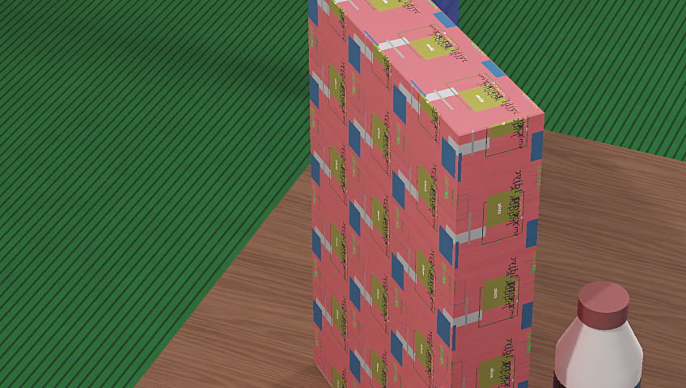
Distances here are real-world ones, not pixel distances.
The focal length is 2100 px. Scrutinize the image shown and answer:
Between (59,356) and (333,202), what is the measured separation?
1502 mm

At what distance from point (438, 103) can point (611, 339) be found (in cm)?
21.0

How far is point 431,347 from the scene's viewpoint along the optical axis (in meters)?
1.20

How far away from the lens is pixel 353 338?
132.1cm

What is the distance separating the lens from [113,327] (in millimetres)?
2782

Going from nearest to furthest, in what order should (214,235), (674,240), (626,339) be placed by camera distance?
1. (626,339)
2. (674,240)
3. (214,235)

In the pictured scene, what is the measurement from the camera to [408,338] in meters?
1.23

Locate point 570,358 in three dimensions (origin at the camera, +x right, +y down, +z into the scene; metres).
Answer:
(0.135, 0.098, 1.247)

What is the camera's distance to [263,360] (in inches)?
55.38

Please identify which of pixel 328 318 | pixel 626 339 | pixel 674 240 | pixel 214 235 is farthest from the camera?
pixel 214 235

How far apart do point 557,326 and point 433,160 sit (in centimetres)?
33.7

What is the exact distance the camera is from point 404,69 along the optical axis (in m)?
1.14

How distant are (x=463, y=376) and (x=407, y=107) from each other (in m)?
0.16

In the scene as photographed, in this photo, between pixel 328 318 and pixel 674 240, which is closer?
pixel 328 318

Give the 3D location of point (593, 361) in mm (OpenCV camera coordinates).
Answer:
(148, 99, 1239)

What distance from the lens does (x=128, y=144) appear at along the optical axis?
123.47 inches

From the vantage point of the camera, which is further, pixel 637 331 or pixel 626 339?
pixel 637 331

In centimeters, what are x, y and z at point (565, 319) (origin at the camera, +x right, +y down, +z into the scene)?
(15.2, 8.6, 144.0)

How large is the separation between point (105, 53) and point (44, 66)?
10.1 centimetres

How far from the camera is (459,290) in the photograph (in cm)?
115.2

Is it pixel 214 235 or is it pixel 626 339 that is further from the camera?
pixel 214 235

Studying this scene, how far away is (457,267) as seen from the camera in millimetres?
1143

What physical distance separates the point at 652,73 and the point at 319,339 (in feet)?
6.55
